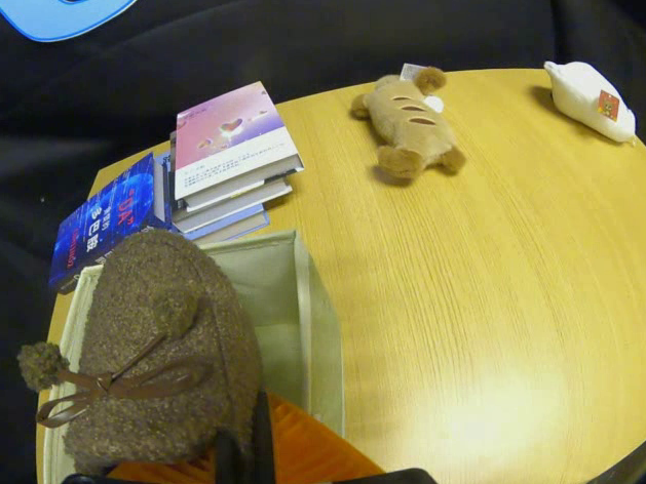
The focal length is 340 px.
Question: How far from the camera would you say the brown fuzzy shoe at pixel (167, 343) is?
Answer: about 10.8 cm

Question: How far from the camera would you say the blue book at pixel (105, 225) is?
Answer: about 43.6 cm

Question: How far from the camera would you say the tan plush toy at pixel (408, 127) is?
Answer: about 41.5 cm

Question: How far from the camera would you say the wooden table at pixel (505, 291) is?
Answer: about 33.2 cm

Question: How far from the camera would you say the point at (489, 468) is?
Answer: about 22.4 cm

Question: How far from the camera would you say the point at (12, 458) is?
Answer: about 36.0 cm

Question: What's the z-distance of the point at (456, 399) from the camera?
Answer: about 27.9 cm

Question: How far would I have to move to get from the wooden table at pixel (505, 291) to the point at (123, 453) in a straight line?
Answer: about 37.2 cm

